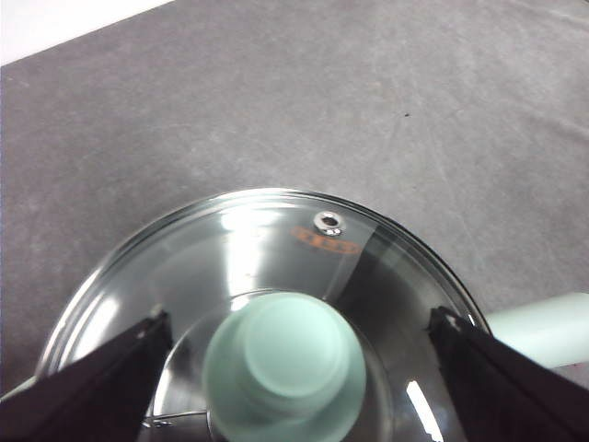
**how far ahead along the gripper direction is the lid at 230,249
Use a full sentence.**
The fingertips would draw level with the lid at 230,249 after a forward move of 58 mm.

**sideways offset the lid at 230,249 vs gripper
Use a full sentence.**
The horizontal offset in the image from the tool tip to the lid at 230,249 is 31 mm to the left.

